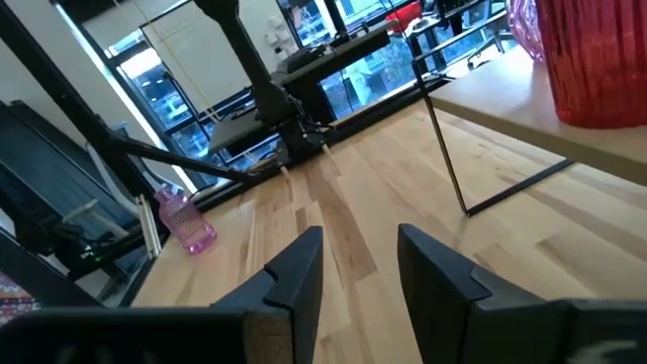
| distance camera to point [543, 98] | 7.8 in |
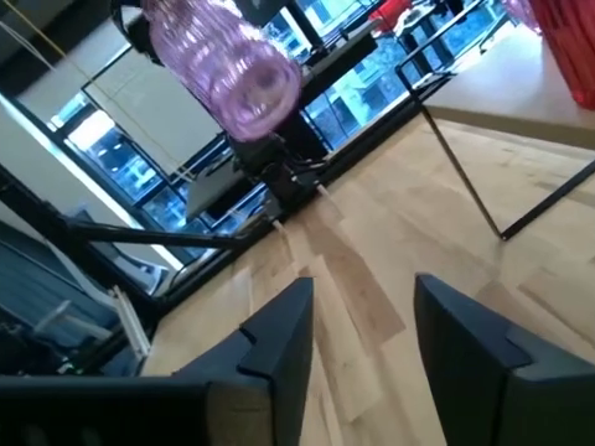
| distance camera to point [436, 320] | 3.3 in |
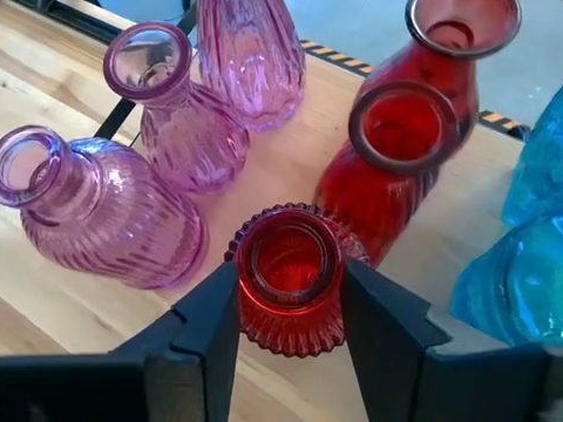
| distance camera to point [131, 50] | 6.0 in |
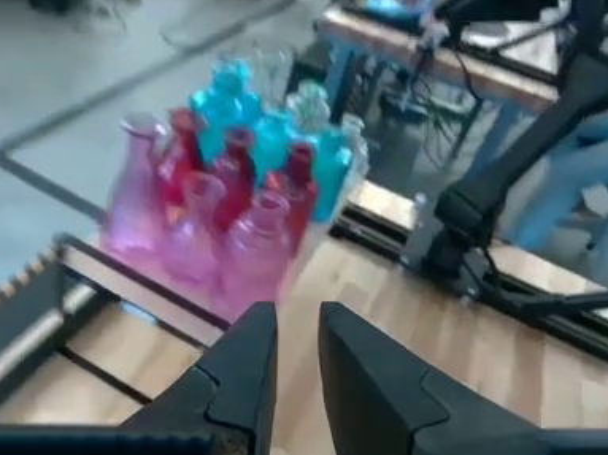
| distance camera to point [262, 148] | 23.0 in |
